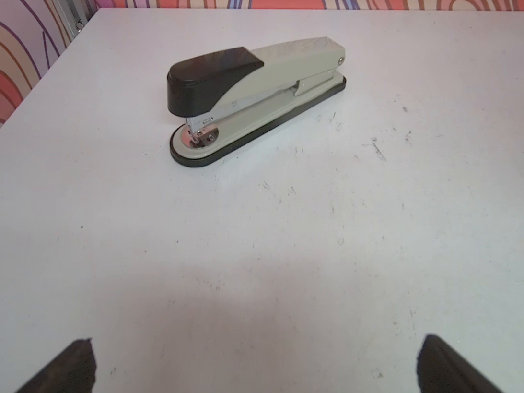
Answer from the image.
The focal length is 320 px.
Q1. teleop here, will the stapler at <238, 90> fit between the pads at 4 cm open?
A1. No.

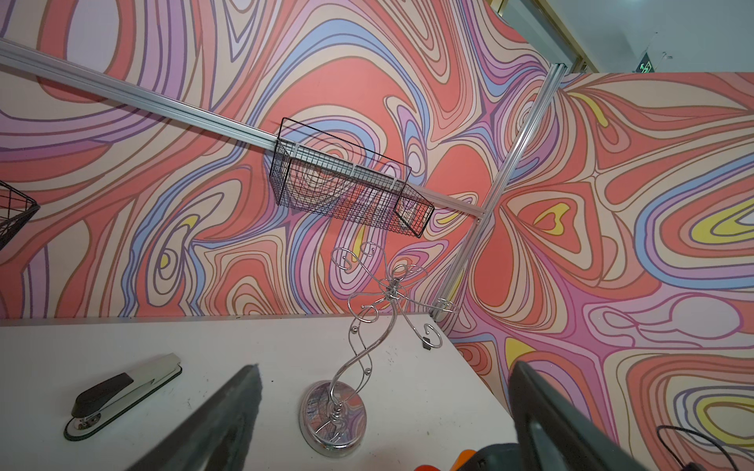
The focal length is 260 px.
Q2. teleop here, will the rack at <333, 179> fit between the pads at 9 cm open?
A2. No.

